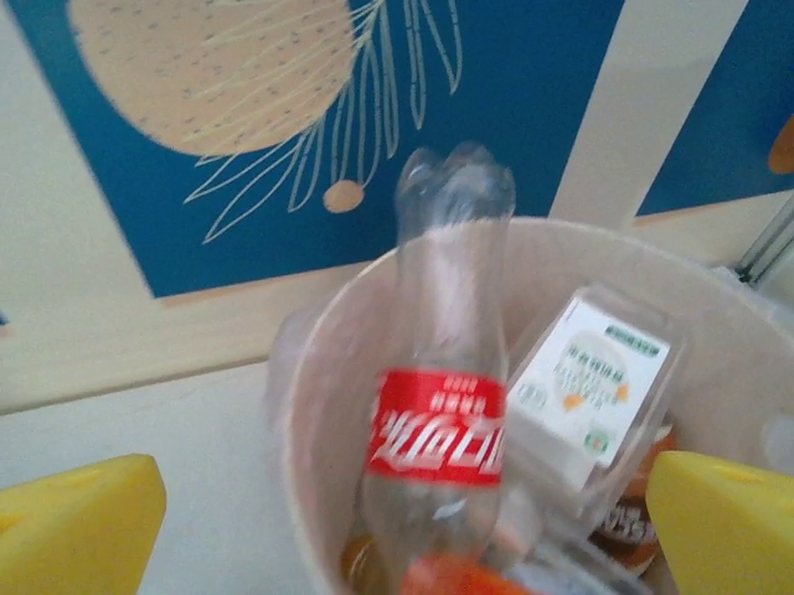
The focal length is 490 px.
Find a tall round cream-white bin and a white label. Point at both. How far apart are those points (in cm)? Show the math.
Tall round cream-white bin: pixel (735, 387), depth: about 28.1 cm
White label: pixel (586, 383), depth: about 26.5 cm
Offset in the image plane: about 9.4 cm
Depth offset = 28.1 - 26.5 = 1.6 cm
Straight-line distance = sqrt(offset in the image plane^2 + depth offset^2) = sqrt(9.4^2 + 1.6^2) = 9.5 cm
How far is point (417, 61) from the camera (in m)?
0.364
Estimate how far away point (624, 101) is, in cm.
44.7
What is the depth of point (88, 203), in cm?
37.4
